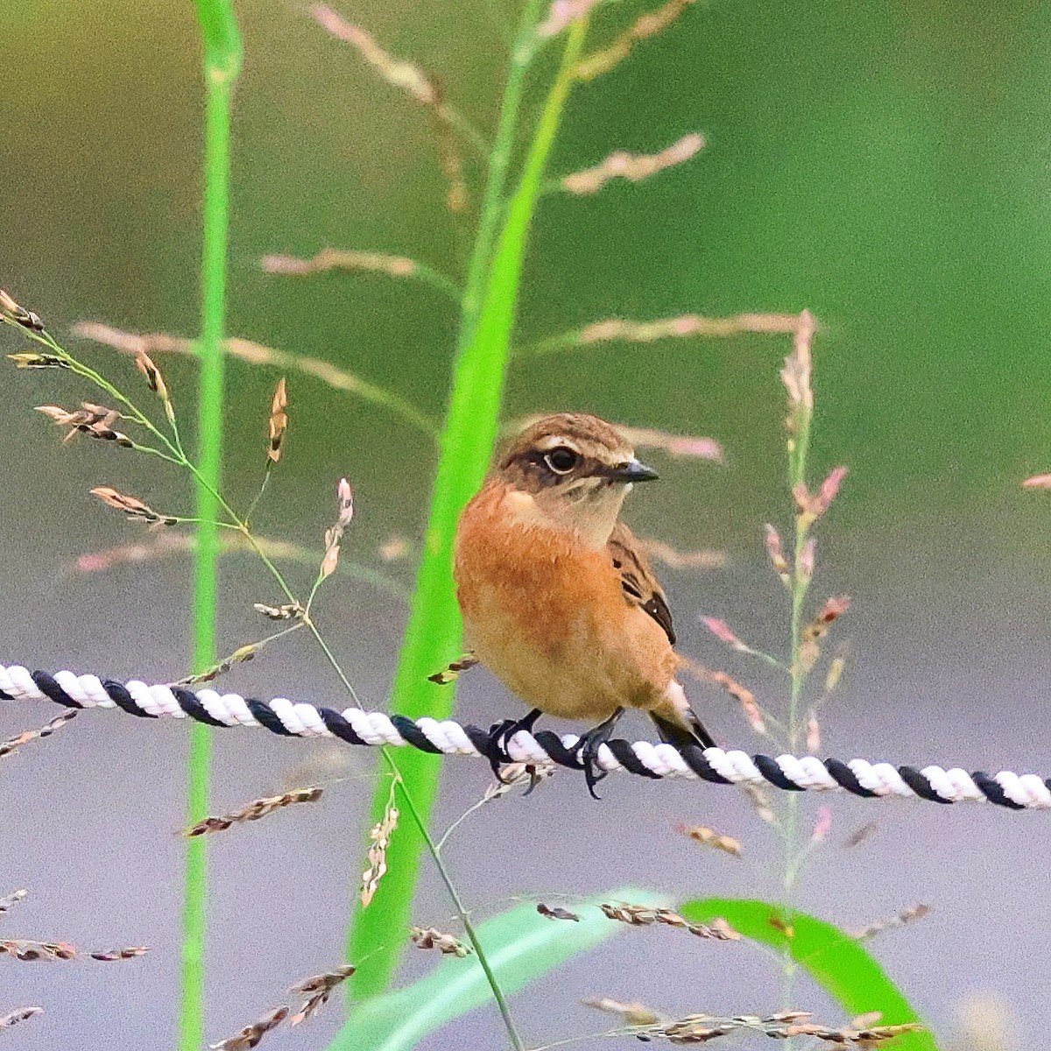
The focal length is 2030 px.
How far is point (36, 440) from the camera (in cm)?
66.4
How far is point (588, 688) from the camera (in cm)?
54.0
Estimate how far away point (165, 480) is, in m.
0.664
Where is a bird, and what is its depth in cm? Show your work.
Location: (569, 589)
Endpoints: (529, 426), (595, 794)
Size in pixels = √((595 - 529)² + (794 - 426)²) = 374 px
Actual size ≈ 10.0 cm
Depth = focal length · actual size / size in pixels = 2030 · 10.0 / 374 = 54.3 cm
